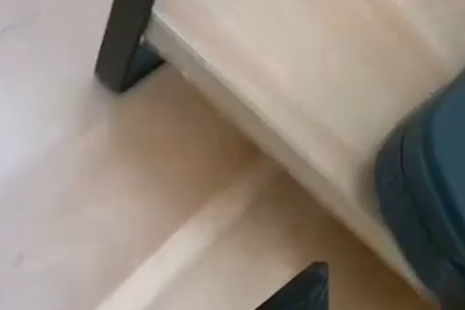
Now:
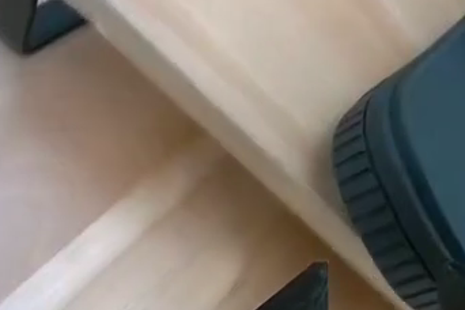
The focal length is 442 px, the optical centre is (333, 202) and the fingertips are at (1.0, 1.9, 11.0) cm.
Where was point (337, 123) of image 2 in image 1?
[380, 141]
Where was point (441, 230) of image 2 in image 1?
[464, 238]
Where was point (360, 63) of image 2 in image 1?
[399, 86]
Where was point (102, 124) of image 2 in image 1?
[180, 148]
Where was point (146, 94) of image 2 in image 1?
[215, 121]
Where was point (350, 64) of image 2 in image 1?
[389, 89]
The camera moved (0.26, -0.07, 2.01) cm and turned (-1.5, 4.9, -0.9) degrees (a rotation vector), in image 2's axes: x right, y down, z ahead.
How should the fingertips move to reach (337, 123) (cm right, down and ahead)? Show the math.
In image 1: (380, 141)
Lens distortion: small
With the camera's turn undone = (380, 141) rotated by (1.5, -4.9, 0.9) degrees = (343, 130)
Shift in y = 130 - 123 = 7 px, too small to triangulate
Estimated depth ≈ 15.9 cm
Right of the camera = (x - centre x) · depth / focal length = (337 - 333) · 15.9 / 442 = 0.1 cm
Down from the camera = (y - centre y) · depth / focal length = (123 - 202) · 15.9 / 442 = -2.8 cm
From the fingertips = (right, down, depth) - fingertips = (0.1, -2.8, 15.9) - (1.0, 1.9, 11.0) = (-0.9, -4.7, 4.9) cm
Between the fingers? no
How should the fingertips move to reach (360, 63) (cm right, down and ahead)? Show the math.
In image 1: (399, 86)
Lens distortion: small
With the camera's turn undone = (399, 86) rotated by (1.5, -4.9, 0.9) degrees = (363, 75)
Shift in y = 75 - 63 = 12 px
Pixels from centre = 75 - 202 = -127 px
Depth = (focal length · move down - pixels from centre · move ahead) / shift = (442 · (-0.07) - (-127) · 2.01) / 12 = (-30.94 - (-255.27)) / 12 = 224.33 / 12 = 18.7 cm
Right of the camera = (x - centre x) · depth / focal length = (360 - 333) · 18.7 / 442 = 1.1 cm
Down from the camera = (y - centre y) · depth / focal length = (63 - 202) · 18.7 / 442 = -5.9 cm
From the fingertips = (right, down, depth) - fingertips = (1.1, -5.9, 18.7) - (1.0, 1.9, 11.0) = (0.1, -7.8, 7.7) cm
Between the fingers? no
